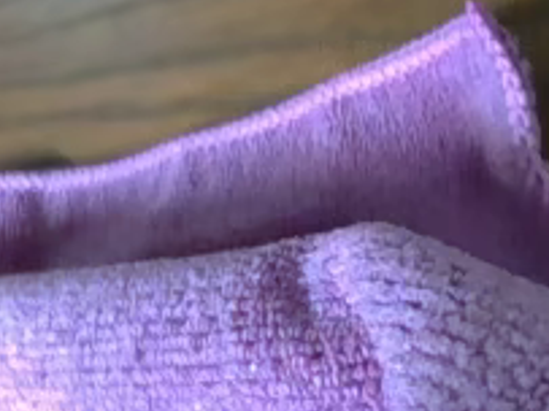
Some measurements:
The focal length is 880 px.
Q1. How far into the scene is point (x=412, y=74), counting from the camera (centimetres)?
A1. I'd estimate 15.9cm.

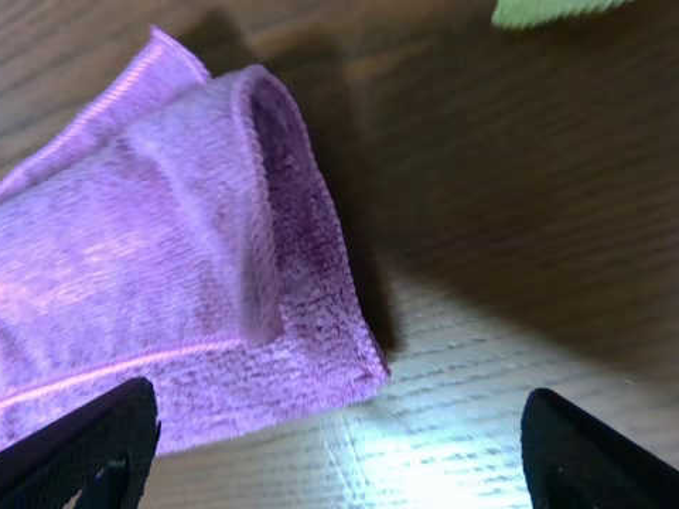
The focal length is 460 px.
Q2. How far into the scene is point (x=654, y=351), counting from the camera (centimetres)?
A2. I'd estimate 11.4cm.

